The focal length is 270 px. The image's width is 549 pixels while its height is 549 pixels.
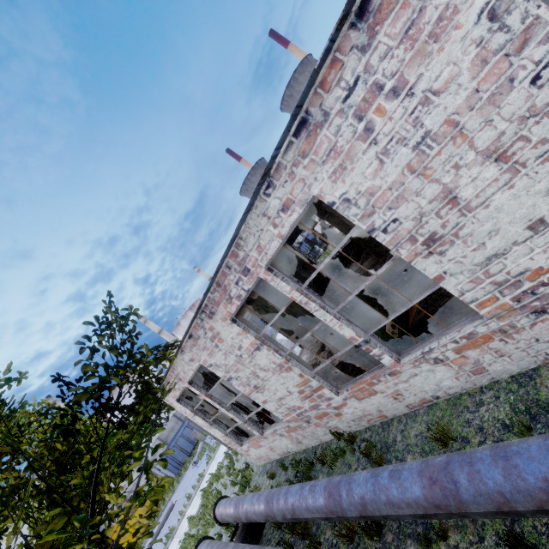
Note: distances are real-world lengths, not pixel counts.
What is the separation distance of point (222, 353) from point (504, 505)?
600 cm

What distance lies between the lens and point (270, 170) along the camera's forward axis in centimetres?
404

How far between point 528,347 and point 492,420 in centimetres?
126

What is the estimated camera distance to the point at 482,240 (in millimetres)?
3508

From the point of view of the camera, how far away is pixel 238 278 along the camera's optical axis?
556 centimetres

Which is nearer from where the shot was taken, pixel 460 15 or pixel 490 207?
pixel 460 15

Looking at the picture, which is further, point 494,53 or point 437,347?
point 437,347

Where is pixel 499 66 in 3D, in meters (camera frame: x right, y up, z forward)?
(2.15, 1.99, 2.62)

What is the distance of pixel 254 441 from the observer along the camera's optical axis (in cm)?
991

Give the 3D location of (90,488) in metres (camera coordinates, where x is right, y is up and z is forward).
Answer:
(-2.86, -3.33, 4.27)

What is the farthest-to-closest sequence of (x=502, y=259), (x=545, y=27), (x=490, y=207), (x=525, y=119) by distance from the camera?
(x=502, y=259), (x=490, y=207), (x=525, y=119), (x=545, y=27)

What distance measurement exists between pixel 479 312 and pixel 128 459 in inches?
238

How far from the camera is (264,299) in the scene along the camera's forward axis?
16906 millimetres

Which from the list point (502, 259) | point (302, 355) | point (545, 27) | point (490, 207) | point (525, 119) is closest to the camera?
point (545, 27)

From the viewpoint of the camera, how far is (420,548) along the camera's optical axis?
13.2 feet

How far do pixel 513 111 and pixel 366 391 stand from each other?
5.34m

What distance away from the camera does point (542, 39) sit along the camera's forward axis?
2.44 m

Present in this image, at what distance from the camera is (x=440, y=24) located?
2615 millimetres

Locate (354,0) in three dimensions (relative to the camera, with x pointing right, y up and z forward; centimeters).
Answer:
(78, 268, 268)

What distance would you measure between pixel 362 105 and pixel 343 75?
1.24 feet

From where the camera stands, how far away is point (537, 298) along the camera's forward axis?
144 inches

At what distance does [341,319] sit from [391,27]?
13.7 feet
